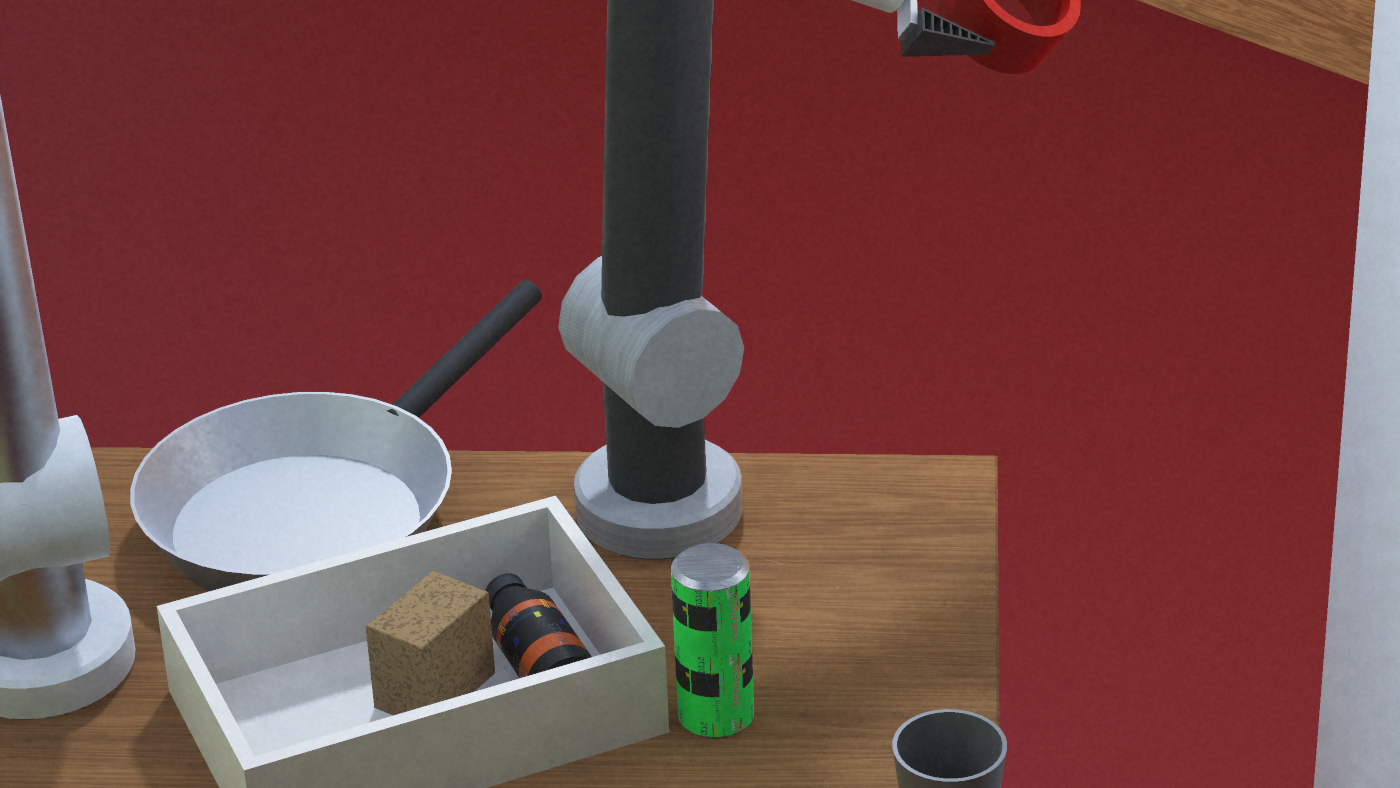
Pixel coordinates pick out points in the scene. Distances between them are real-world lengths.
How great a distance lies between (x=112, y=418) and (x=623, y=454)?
191.7 cm

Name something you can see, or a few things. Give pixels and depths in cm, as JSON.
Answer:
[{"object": "box", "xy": [430, 645], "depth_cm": 242.9}, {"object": "pan", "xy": [305, 471], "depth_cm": 273.2}]

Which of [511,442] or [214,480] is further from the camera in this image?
[511,442]

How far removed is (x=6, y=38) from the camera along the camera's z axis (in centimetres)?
527.8

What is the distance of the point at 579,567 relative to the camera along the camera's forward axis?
99.22 inches

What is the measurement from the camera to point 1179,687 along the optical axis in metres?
3.88

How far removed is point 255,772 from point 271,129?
2781 mm

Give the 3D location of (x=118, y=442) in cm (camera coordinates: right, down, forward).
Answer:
(-71.5, 6.0, 436.1)

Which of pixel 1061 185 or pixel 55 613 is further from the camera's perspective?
pixel 1061 185

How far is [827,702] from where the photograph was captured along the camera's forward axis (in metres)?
2.48

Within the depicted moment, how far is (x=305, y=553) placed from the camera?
2.64m

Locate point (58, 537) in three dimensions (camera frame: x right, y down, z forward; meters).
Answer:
(-0.440, 0.098, 2.432)

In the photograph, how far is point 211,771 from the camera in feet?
7.99

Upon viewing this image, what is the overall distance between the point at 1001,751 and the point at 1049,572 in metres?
1.80

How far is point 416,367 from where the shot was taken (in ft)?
14.70

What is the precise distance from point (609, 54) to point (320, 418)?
44.9 centimetres

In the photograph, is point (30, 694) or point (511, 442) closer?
point (30, 694)

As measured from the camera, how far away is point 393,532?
2660 millimetres
